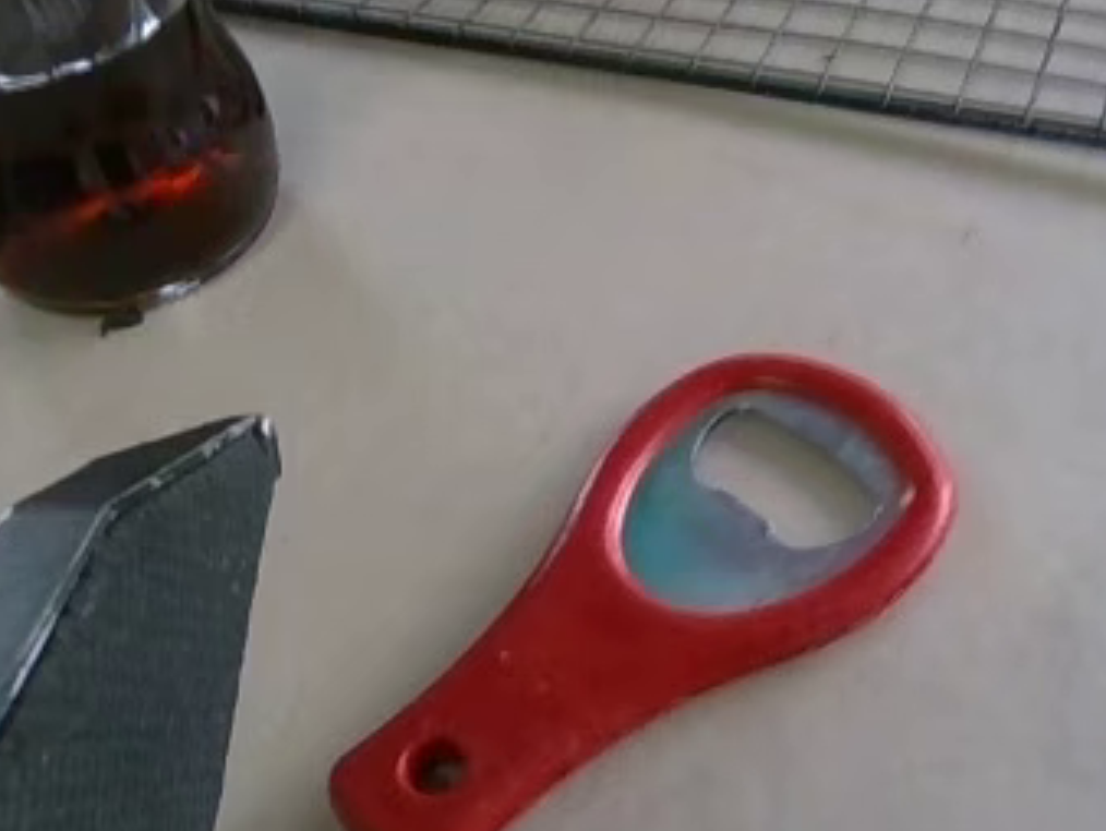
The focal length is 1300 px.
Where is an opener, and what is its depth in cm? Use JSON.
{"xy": [652, 603], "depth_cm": 16.7}
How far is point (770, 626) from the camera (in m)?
0.164
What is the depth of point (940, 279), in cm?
20.8
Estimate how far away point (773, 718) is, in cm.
15.9
